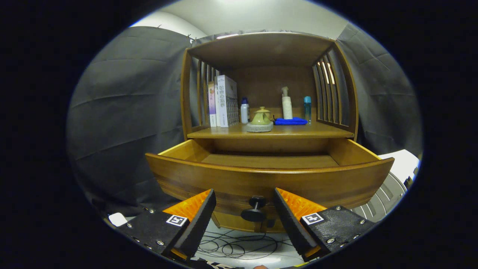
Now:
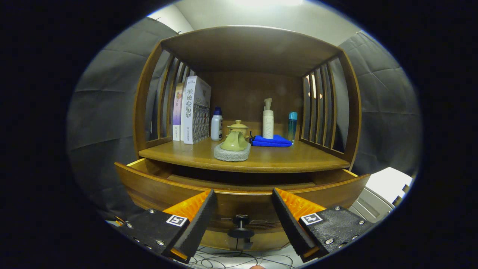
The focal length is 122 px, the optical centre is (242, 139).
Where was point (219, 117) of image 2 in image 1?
[246, 105]
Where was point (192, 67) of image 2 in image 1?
[217, 68]
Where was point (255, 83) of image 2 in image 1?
[272, 76]
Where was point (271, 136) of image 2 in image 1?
[290, 118]
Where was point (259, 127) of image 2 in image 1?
[280, 111]
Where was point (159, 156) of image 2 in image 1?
[203, 135]
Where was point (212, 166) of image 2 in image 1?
[245, 135]
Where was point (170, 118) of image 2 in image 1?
[207, 110]
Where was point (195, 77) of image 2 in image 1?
[223, 76]
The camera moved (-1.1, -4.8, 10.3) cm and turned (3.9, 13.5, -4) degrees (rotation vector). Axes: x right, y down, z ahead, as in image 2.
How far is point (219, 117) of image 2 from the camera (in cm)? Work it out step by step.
Match in image 1: (246, 105)
Lens distortion: too large to triangulate
Estimated depth ≈ 41.3 cm
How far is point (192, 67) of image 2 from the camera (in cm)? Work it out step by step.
Match in image 1: (217, 68)
Lens distortion: too large to triangulate
Estimated depth ≈ 42.6 cm
